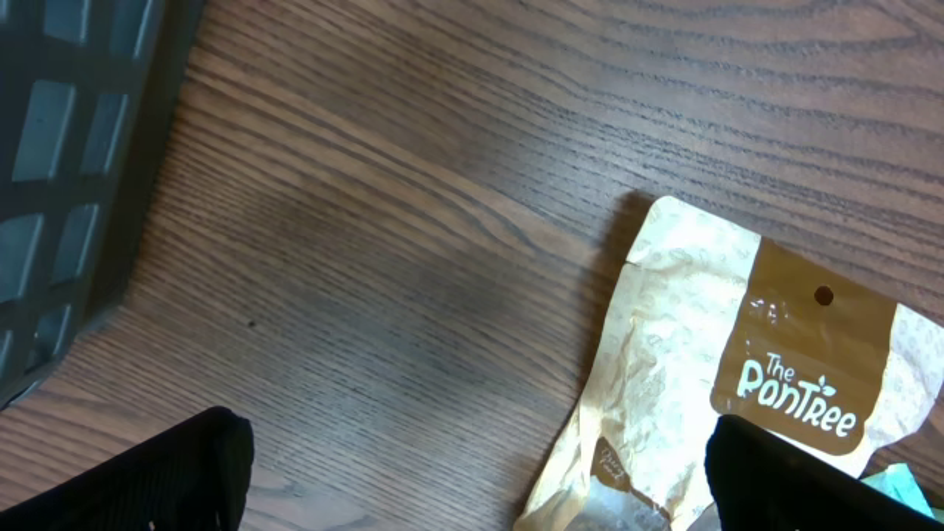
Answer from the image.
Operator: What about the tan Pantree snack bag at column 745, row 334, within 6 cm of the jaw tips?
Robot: No.
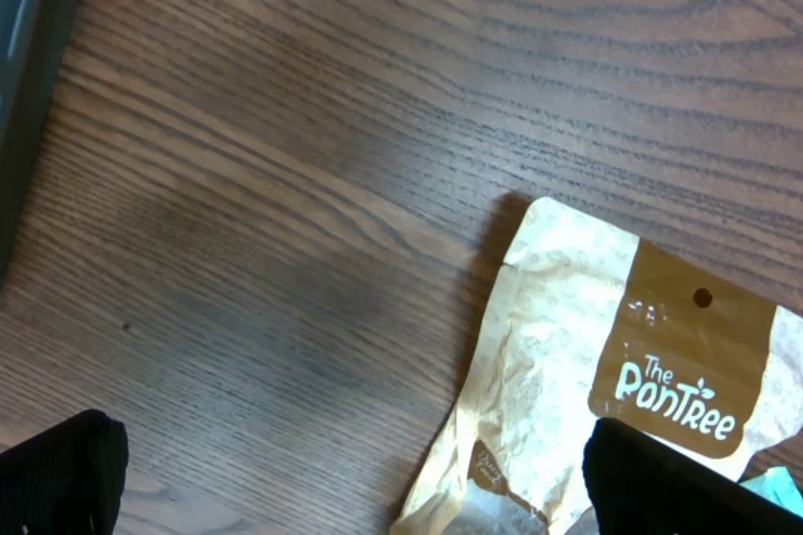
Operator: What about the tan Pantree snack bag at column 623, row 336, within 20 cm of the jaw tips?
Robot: Yes.
